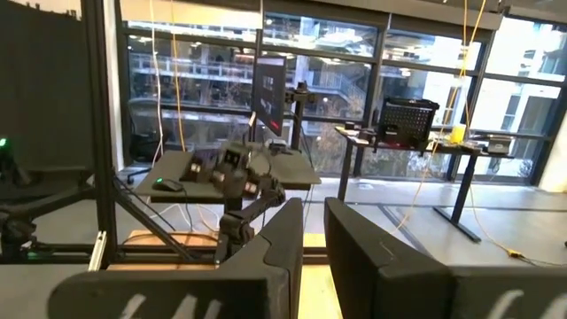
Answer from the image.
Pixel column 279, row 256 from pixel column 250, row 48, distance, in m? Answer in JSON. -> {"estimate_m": 4.01}
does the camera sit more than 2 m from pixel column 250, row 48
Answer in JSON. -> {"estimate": true}
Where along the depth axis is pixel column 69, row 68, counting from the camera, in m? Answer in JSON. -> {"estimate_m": 2.88}
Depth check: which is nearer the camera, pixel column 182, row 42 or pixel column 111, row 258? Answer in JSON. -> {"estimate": "pixel column 111, row 258"}
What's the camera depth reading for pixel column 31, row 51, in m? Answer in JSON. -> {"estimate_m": 2.51}
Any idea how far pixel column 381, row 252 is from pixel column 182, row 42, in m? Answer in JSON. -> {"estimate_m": 4.07}
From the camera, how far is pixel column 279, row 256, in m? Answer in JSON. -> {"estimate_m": 0.06}
